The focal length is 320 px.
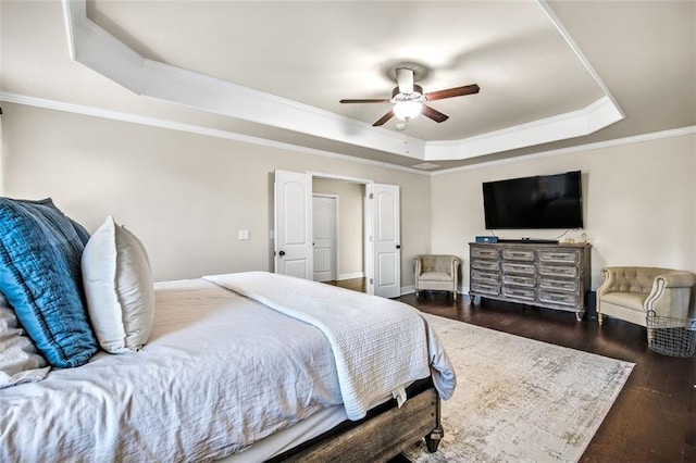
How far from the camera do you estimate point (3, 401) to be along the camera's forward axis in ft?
2.68

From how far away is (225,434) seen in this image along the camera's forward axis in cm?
105

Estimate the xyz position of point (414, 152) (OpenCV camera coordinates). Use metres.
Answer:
(1.07, -1.26, 5.13)

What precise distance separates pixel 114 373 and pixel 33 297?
35 centimetres

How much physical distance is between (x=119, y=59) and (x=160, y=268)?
2.01m

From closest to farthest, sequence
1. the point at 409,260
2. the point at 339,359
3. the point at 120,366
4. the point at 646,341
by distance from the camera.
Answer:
1. the point at 120,366
2. the point at 339,359
3. the point at 646,341
4. the point at 409,260

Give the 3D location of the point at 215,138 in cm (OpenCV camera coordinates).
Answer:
(-157, -111, 383)

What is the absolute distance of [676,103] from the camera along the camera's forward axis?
10.5 ft

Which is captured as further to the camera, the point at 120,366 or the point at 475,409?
the point at 475,409

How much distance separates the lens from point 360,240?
825cm

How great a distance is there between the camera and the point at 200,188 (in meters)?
3.72

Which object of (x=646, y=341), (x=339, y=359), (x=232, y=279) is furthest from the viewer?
(x=646, y=341)

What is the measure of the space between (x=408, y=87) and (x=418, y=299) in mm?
3713

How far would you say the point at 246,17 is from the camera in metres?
2.22

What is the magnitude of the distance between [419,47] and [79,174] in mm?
3309

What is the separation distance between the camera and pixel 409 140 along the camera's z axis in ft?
16.4

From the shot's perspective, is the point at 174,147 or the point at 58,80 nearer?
the point at 58,80

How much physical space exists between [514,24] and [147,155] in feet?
11.7

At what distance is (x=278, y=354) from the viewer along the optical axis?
3.98 feet

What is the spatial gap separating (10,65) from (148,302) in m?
2.60

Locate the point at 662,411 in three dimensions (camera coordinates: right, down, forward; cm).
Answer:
(211, 121, 216)

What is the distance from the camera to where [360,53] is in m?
2.63

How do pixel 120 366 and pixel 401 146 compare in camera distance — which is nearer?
pixel 120 366
